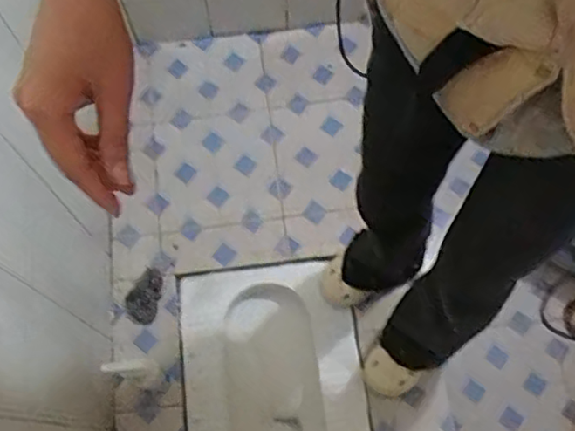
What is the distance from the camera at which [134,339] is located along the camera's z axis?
1.279 meters

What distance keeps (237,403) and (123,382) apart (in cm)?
24.7

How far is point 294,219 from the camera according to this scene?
1395 mm

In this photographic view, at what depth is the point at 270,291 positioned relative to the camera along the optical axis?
1.326 m

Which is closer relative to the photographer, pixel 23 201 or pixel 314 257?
pixel 23 201

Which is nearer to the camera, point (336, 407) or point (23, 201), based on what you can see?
point (23, 201)

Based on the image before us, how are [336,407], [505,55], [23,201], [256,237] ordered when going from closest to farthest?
[505,55] < [23,201] < [336,407] < [256,237]

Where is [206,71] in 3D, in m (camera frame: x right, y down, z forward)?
(-0.200, -0.353, 1.511)

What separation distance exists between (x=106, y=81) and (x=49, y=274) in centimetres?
94.1

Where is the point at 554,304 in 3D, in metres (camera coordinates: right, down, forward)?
(0.629, 0.209, 1.428)

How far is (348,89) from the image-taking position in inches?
57.04

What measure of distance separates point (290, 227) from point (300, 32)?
1.620 ft

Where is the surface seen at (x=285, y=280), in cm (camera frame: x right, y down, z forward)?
(-0.4, 14.4, 133.6)

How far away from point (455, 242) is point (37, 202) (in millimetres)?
769

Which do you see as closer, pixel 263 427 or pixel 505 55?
pixel 505 55

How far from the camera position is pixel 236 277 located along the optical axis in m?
1.333

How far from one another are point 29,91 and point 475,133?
14.10 inches

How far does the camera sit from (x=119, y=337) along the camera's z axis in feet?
4.175

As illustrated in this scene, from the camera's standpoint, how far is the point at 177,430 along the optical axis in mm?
1222

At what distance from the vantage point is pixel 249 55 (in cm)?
153.1

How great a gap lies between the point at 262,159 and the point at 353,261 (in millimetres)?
347

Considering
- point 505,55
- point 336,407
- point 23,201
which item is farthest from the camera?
point 336,407

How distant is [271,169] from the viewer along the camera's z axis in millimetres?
1442
